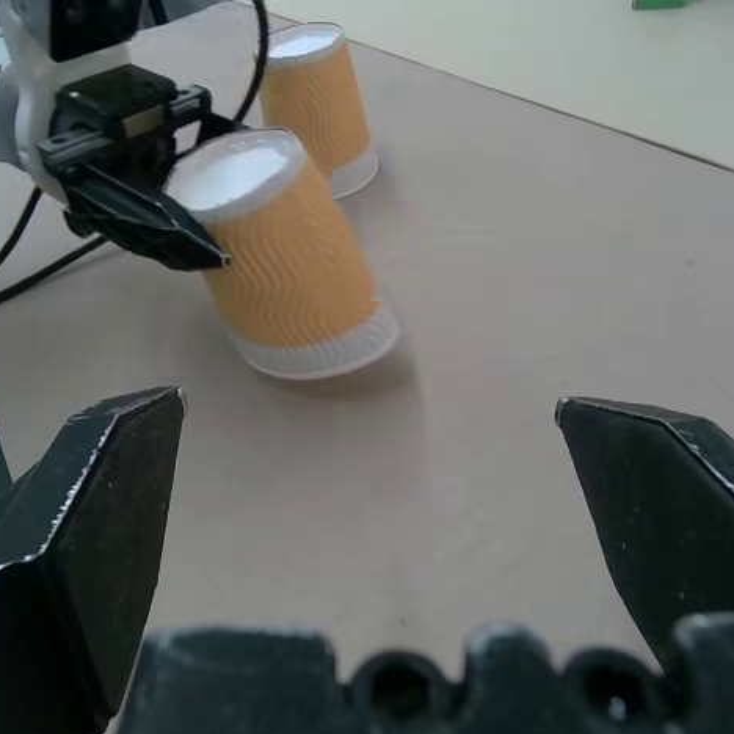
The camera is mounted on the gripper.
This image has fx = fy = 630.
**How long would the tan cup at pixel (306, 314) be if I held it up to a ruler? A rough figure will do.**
105 millimetres.

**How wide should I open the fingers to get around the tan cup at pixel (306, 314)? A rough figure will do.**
59 millimetres.

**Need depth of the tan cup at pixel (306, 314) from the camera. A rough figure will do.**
245 millimetres.

